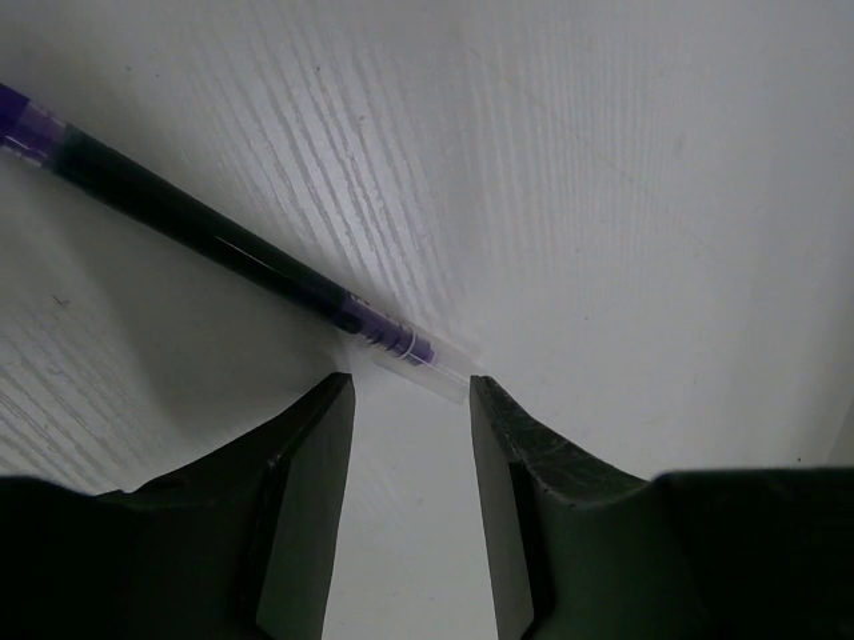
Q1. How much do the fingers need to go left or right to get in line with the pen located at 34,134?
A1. 61mm to the left.

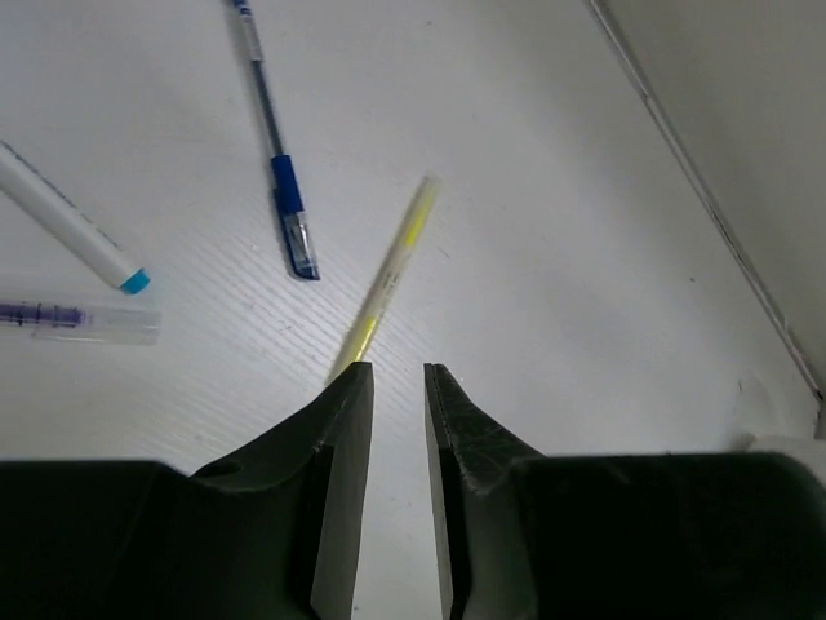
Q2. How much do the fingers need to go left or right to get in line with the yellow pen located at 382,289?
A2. 14mm to the left.

